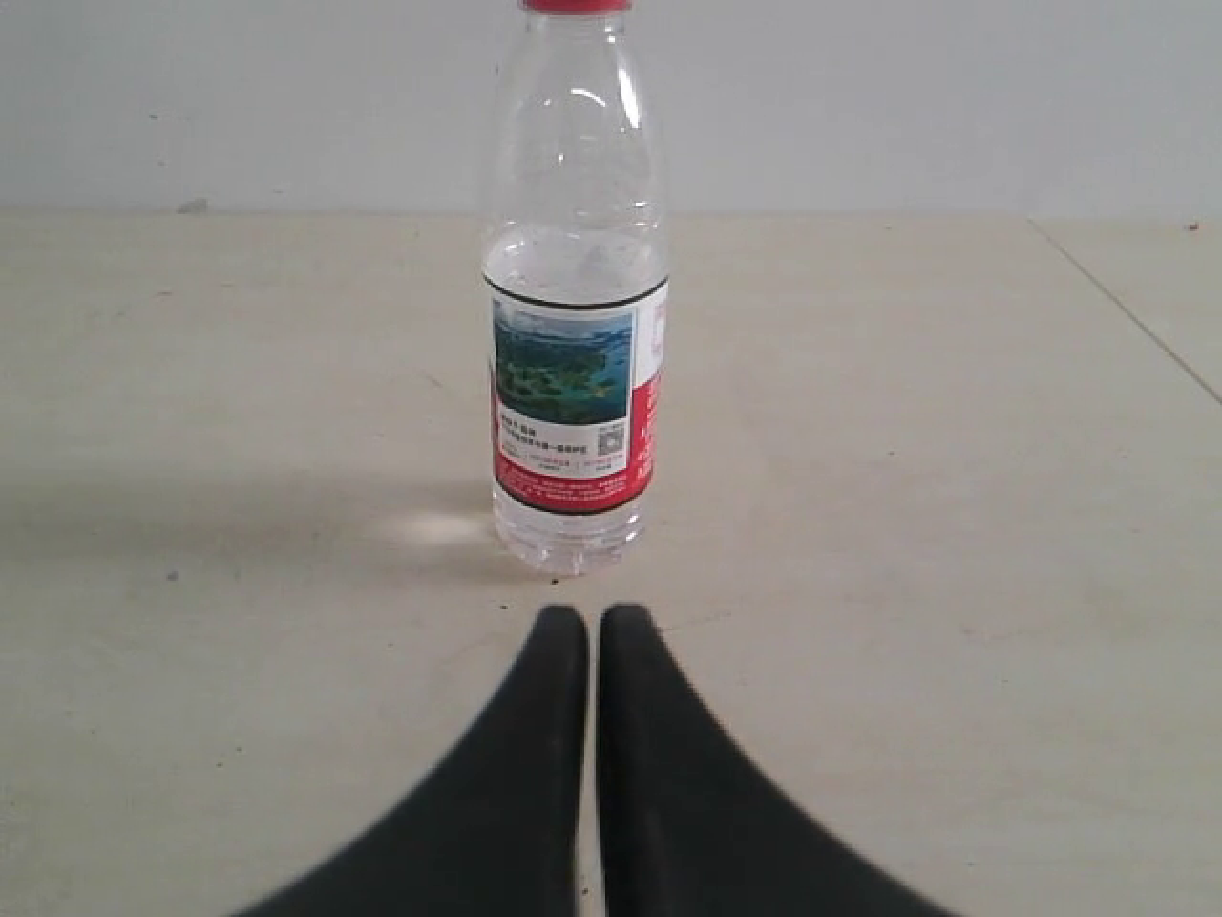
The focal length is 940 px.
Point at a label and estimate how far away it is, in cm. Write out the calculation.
Location: (575, 367)
Edges: (491, 398), (655, 398)
Span in the image = 655 - 491 = 164 px
Physical span: about 6.0 cm
Distance = focal length * physical span / span in the image = 940 * 6.0 / 164 = 34.4 cm
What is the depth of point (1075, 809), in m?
0.295
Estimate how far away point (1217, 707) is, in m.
0.328
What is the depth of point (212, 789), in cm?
29.5
